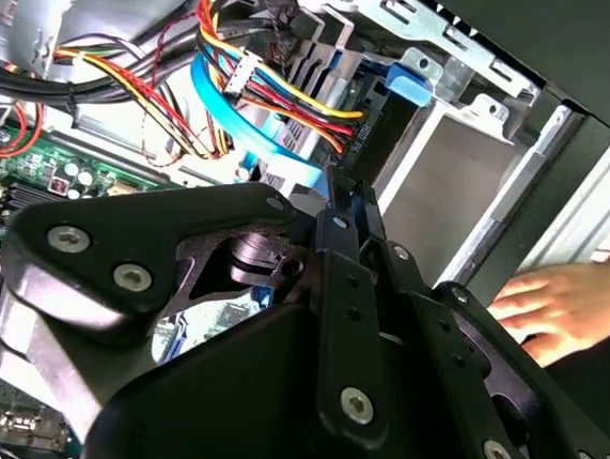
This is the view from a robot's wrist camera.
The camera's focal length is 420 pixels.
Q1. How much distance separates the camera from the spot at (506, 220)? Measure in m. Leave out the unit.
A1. 0.174

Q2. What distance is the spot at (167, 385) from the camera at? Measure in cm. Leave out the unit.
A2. 6.2

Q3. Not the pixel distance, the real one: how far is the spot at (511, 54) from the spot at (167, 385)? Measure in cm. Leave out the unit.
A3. 14.6

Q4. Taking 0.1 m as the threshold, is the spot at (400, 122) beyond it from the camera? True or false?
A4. True

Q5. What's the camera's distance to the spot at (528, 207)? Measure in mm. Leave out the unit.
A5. 170

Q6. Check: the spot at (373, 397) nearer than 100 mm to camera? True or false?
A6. True

